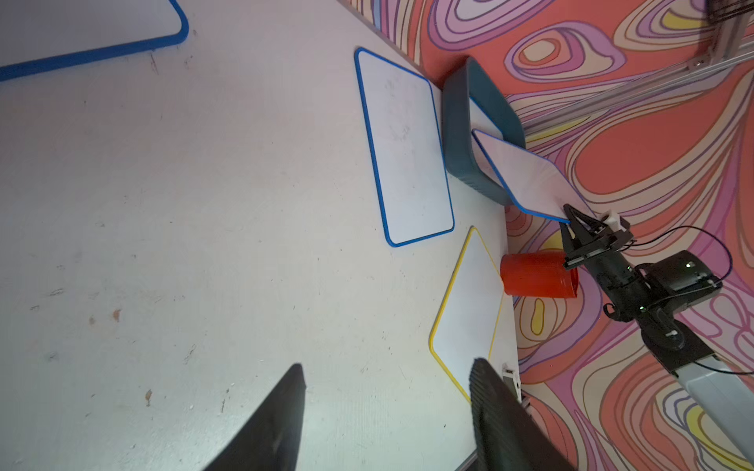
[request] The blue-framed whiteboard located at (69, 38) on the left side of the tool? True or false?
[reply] True
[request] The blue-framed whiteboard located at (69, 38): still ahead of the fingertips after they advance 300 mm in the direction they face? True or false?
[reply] False
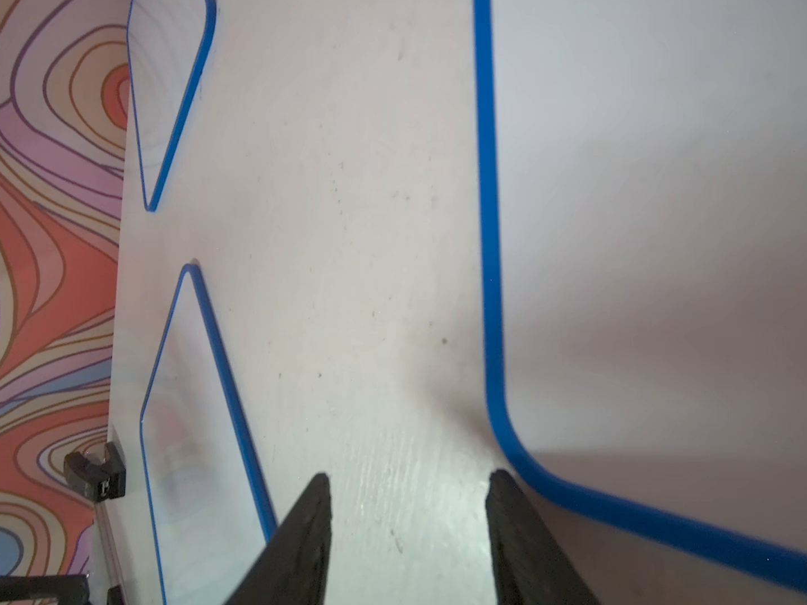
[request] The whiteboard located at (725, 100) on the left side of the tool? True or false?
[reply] False
